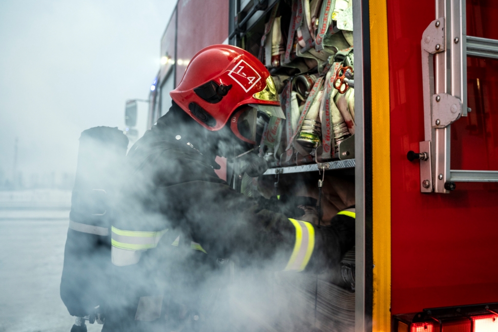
Question: Which sits further from the lens, the red helmet at (x=227, y=90) or the firefighter's glove at (x=331, y=245)?
Answer: The red helmet

Question: What distance separates the compartment shelf at (x=312, y=167) from the camera?
Answer: Around 50.4 inches

Question: Seen from the camera, which is farther off, the spot at (x=418, y=155) or the spot at (x=151, y=243)?
Answer: The spot at (x=151, y=243)

Question: depth of the spot at (x=401, y=150)
Answer: Around 33.5 inches

Question: what is distance between the compartment shelf at (x=312, y=167) and the red helmet at (x=227, y=90)
Answer: Around 14.4 inches

Question: How far does the spot at (x=495, y=138) lie from the point of view of this shot?
Answer: Around 36.0 inches

